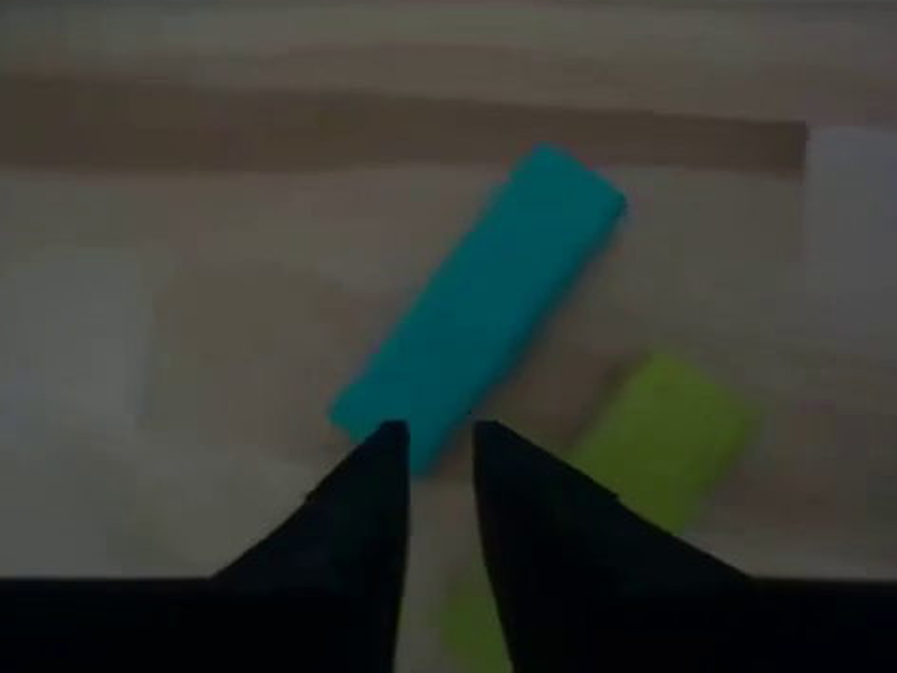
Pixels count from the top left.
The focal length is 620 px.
Would the lime block at pixel <656, 436> sit on the left once the photo is rotated through 180 degrees?
Yes.
If objects were handed over in order from the top of the image to the bottom, which of the lime block at pixel <656, 436> or the cyan block at pixel <476, 314> would be handed over last?
The lime block.
Assuming grippers parked at each side edge of the image and the closer one picks things up, will the left gripper pick up the lime block at pixel <656, 436>?
No.
